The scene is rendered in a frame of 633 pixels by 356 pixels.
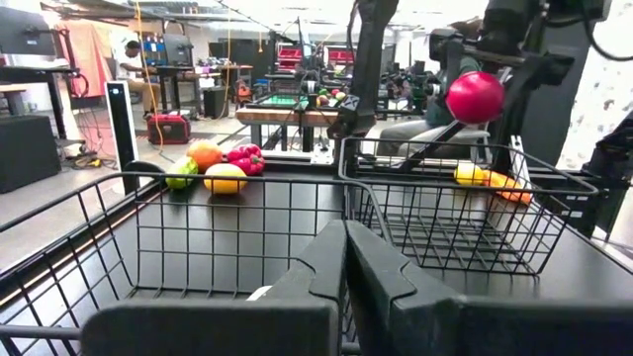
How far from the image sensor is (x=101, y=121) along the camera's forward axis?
12.825ft

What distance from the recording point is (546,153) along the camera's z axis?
10.546 ft

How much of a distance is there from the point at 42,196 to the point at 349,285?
12.494 ft

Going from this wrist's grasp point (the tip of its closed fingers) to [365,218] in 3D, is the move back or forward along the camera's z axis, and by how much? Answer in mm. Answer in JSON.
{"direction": "forward", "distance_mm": 406}

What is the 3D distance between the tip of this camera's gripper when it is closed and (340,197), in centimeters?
51.1

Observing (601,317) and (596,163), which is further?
(596,163)

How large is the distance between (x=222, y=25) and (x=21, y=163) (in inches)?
115.48

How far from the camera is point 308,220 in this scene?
52.9 centimetres

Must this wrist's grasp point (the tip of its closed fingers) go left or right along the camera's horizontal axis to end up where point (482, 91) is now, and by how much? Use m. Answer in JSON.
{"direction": "right", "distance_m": 0.192}

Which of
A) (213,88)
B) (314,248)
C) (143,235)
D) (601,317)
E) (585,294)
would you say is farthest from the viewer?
(213,88)

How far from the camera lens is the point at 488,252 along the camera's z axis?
18.01 inches

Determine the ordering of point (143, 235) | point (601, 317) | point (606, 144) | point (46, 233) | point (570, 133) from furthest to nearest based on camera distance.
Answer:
1. point (570, 133)
2. point (46, 233)
3. point (606, 144)
4. point (143, 235)
5. point (601, 317)

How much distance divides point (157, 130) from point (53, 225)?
6.747 feet

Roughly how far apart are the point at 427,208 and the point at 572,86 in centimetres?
338.4

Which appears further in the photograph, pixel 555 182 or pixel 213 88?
pixel 213 88

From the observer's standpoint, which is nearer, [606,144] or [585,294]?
[585,294]

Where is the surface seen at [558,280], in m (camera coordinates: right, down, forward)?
(0.305, 0.127, 0.403)

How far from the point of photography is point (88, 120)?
3883 mm

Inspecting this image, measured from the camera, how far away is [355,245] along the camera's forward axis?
86 millimetres

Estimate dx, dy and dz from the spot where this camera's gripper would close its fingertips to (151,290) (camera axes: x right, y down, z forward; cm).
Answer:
(-19.7, 10.3, 24.5)

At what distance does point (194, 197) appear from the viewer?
607 mm

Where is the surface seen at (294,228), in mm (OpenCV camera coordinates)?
(-38, 74, 496)

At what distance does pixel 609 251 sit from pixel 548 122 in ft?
10.78

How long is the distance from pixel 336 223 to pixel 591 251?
552 millimetres

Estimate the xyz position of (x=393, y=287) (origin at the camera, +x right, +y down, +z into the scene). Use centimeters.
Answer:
(1.5, 2.1, 6.4)

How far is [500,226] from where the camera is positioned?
0.53 metres

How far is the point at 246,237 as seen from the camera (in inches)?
18.19
